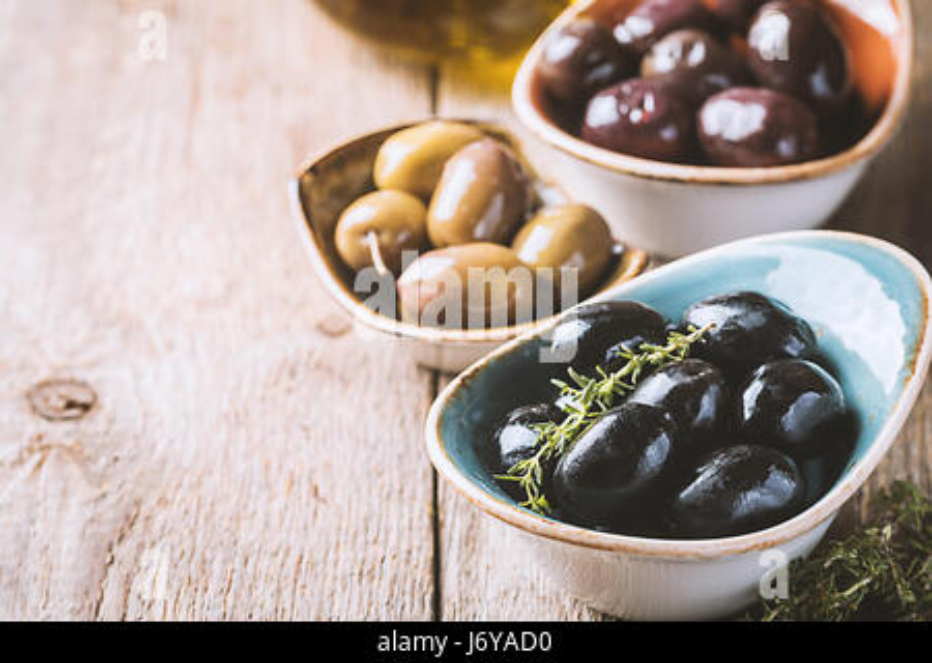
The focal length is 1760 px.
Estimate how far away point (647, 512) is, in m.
0.355
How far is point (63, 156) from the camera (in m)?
0.516
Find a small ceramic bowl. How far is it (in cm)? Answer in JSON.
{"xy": [336, 278], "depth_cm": 42.8}
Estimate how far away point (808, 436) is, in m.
0.363
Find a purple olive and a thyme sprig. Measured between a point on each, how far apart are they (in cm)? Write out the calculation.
Purple olive: pixel (756, 129), depth ~ 43.3 cm
Thyme sprig: pixel (591, 409), depth ~ 36.8 cm
Offset in the image plane ~ 8.0 cm
Depth offset = 43.3 - 36.8 = 6.5 cm
Total distance = sqrt(offset in the image plane**2 + depth offset**2) = sqrt(8.0**2 + 6.5**2) = 10.3 cm
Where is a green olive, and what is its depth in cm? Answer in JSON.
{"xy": [467, 289], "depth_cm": 41.5}
